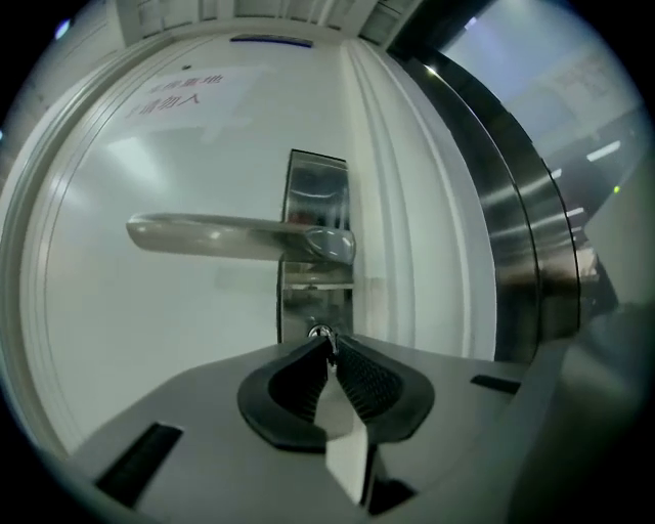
How much farther from the viewer is pixel (329, 143) than pixel (246, 221)?
A: 26 mm
B: 52 mm
C: 107 mm

C: 107 mm

Tell which is farther away: pixel (331, 161) or pixel (268, 198).
A: pixel (331, 161)
B: pixel (268, 198)

A: pixel (331, 161)

Say the depth of pixel (384, 287).
A: 238 mm
B: 128 mm
C: 69 mm

B: 128 mm

Taking depth into account, what's the distance between pixel (271, 135) and pixel (436, 162)?
A: 350 mm
B: 210 mm

B: 210 mm

